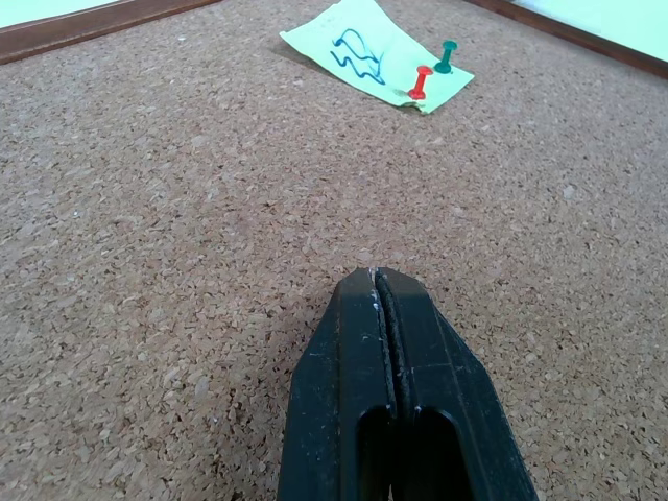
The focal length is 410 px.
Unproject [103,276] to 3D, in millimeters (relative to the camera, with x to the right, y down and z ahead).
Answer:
(-57, 6, 101)

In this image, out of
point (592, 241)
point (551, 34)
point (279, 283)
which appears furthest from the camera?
point (551, 34)

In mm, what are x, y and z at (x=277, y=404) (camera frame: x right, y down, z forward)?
(-12, 32, 87)

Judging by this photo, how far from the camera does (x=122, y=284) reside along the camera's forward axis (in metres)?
0.100

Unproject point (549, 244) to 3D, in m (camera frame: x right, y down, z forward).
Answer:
(0.068, -0.003, 0.129)

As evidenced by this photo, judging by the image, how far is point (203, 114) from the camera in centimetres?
14.7

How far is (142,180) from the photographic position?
12.2cm

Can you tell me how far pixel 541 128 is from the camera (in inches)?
6.75

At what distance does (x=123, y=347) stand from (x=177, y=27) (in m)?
0.157

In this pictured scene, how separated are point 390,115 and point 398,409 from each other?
127 mm

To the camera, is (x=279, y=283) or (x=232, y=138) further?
(x=232, y=138)

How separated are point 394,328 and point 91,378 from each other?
0.064m

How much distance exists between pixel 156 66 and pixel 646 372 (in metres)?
0.194

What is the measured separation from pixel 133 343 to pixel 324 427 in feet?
0.178

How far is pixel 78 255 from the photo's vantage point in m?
0.103

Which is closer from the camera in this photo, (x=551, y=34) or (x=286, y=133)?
(x=286, y=133)

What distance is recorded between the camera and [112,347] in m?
0.090

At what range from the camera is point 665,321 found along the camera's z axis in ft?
0.380

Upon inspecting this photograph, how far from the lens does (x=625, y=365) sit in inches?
4.13

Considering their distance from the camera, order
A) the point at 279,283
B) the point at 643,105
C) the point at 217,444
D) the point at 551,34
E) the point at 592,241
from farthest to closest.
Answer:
the point at 551,34, the point at 643,105, the point at 592,241, the point at 279,283, the point at 217,444

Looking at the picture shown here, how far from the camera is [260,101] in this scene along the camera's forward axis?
0.512ft

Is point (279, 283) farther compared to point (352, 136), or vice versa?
point (352, 136)
